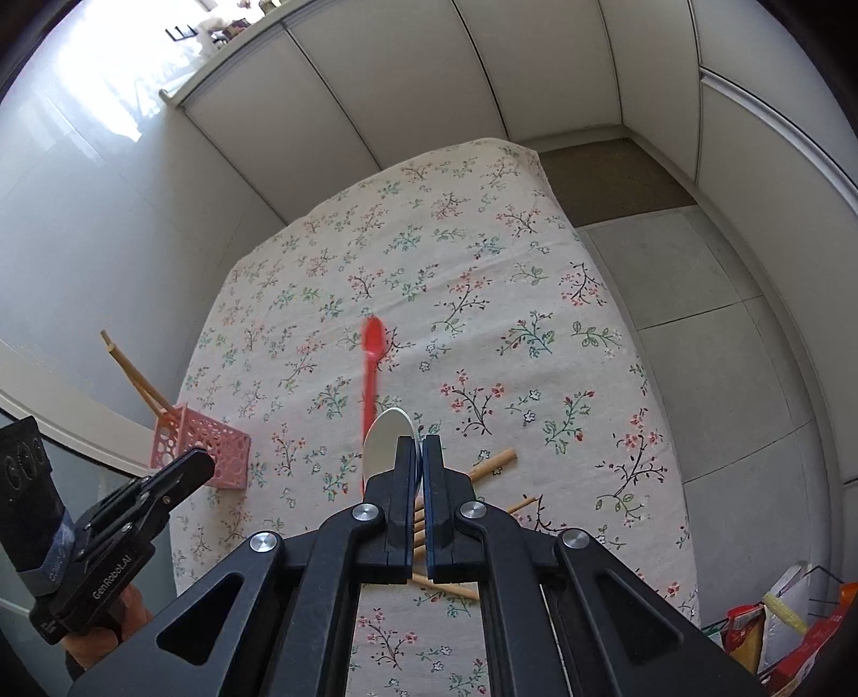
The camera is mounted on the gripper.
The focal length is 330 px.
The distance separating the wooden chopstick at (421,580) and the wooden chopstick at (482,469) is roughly 103 mm.
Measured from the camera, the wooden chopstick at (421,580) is 217 mm away.
